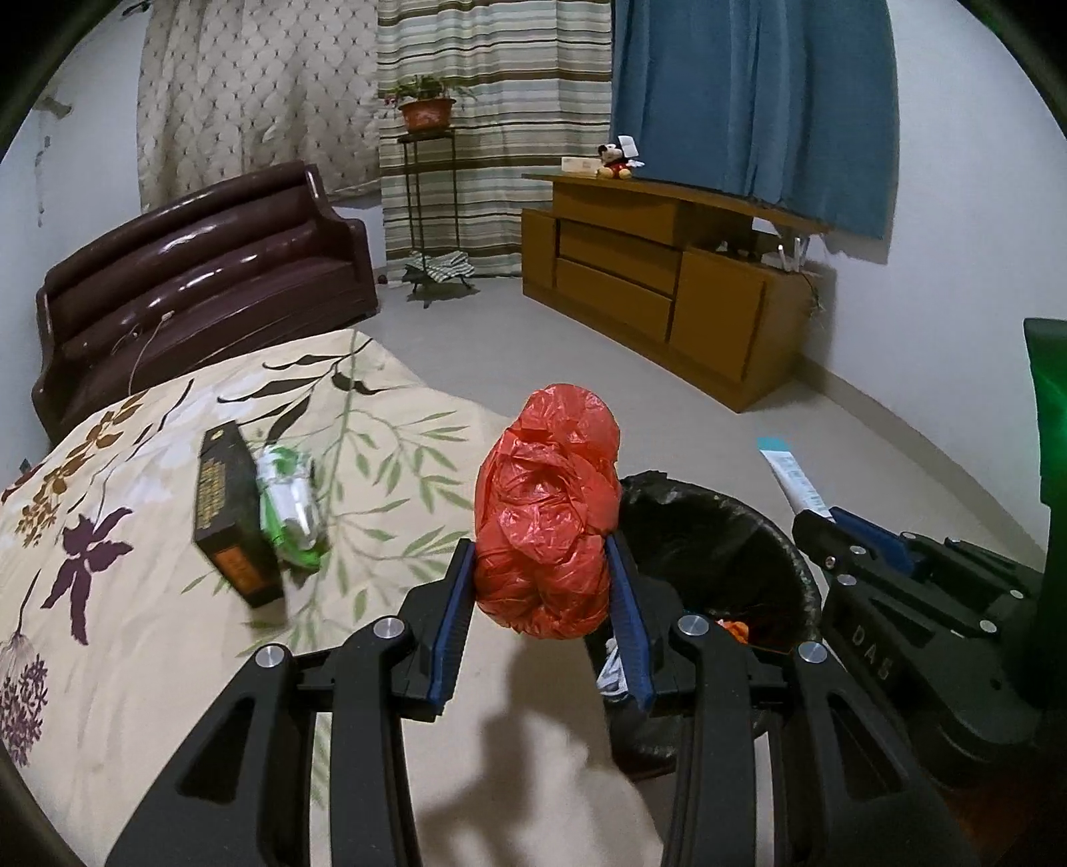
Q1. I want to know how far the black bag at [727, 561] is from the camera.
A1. 334 millimeters

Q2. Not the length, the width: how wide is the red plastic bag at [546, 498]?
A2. 41 millimeters

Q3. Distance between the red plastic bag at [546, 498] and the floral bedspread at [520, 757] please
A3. 95 millimeters

